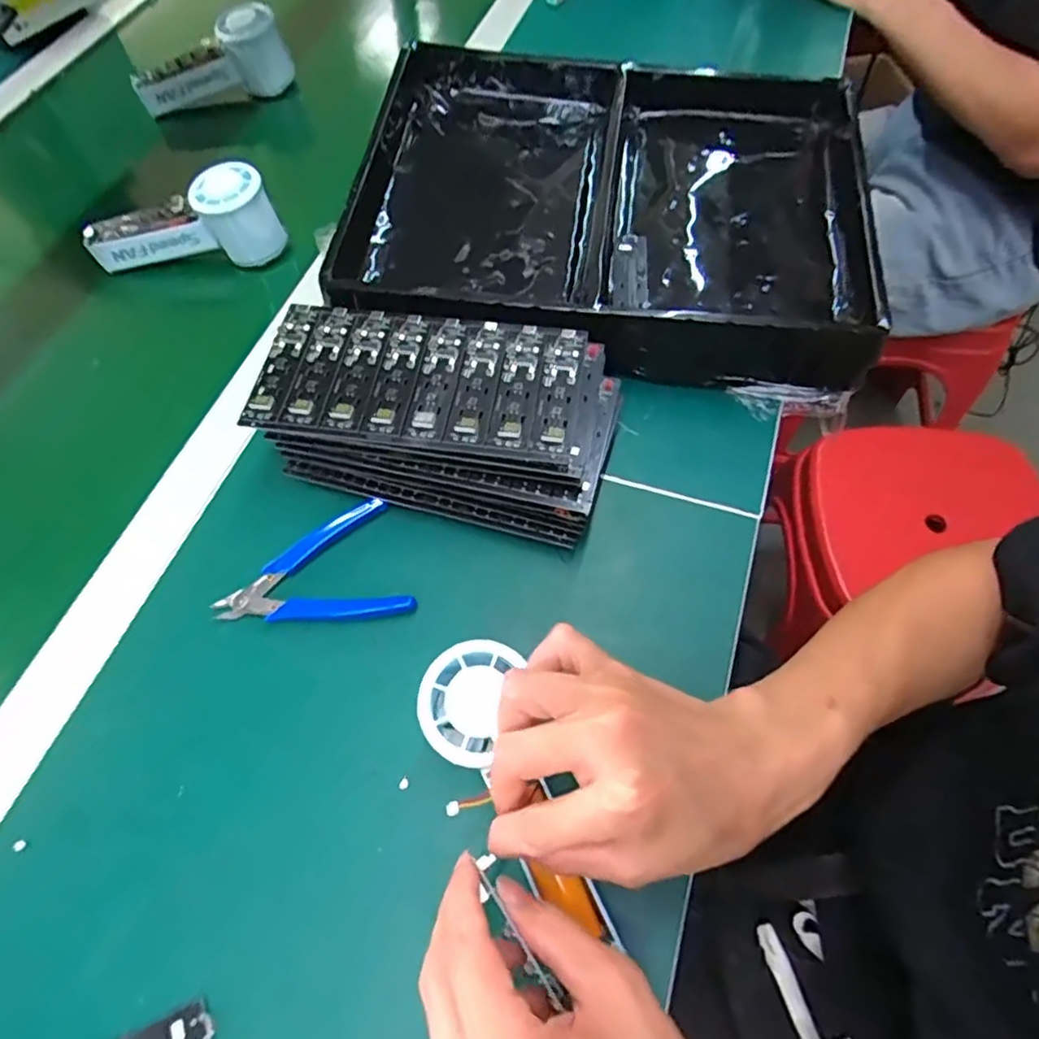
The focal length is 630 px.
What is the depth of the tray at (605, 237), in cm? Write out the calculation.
Edges: (324, 255), (886, 306)
Actual size ≈ 44.5 cm
Size in pixels = sqrt((886 - 324)^2 + (306 - 255)^2) = 564 px
Depth = focal length * actual size / size in pixels = 630 * 44.5 / 564 = 49.7 cm
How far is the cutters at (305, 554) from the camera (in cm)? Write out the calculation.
Edges: (216, 617), (387, 504)
Actual size ≈ 12.6 cm
Size in pixels = sqrt((387 - 216)^2 + (617 - 504)^2) = 205 px
Depth = focal length * actual size / size in pixels = 630 * 12.6 / 205 = 38.7 cm
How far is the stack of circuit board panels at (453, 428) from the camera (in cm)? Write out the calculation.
Edges: (263, 363), (610, 452)
Actual size ≈ 23.3 cm
Size in pixels = sqrt((610 - 263)^2 + (452 - 363)^2) = 358 px
Depth = focal length * actual size / size in pixels = 630 * 23.3 / 358 = 41.0 cm
